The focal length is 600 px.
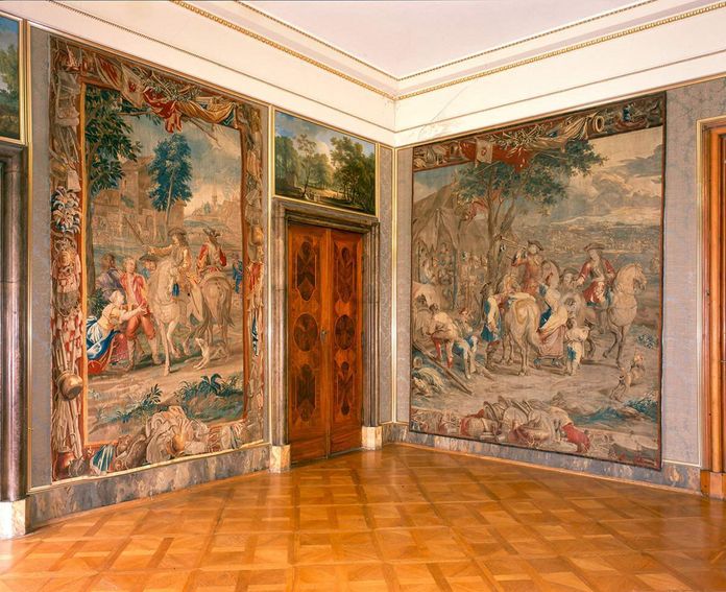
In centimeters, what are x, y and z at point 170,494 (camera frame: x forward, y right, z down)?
(550, -177, 182)

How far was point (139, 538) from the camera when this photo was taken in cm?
444

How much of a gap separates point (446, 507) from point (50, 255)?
3901 millimetres

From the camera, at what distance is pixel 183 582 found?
3699 millimetres

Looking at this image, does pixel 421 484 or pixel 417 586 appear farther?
pixel 421 484

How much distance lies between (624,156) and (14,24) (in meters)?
5.66

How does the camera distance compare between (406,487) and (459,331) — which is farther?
(459,331)

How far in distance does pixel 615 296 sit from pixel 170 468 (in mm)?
4731

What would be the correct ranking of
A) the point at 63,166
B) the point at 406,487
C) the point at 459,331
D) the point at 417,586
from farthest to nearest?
the point at 459,331 > the point at 406,487 > the point at 63,166 > the point at 417,586

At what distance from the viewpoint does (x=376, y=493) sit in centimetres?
565

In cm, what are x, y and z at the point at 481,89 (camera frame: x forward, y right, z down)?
(730, 145, -252)

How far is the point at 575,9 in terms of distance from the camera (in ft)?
19.9

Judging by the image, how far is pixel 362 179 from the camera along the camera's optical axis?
770 centimetres

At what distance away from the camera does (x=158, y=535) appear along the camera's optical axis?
178 inches

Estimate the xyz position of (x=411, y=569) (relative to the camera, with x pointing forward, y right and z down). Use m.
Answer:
(3.89, 0.32, 1.78)

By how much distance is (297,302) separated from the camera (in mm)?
6887

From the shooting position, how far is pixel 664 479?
19.1 feet

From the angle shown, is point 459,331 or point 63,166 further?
point 459,331

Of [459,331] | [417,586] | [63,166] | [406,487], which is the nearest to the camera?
[417,586]

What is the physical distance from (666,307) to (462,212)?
2.59m

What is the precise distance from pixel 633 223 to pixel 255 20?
438 centimetres

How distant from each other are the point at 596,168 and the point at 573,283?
1248 mm

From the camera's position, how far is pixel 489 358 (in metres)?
7.15
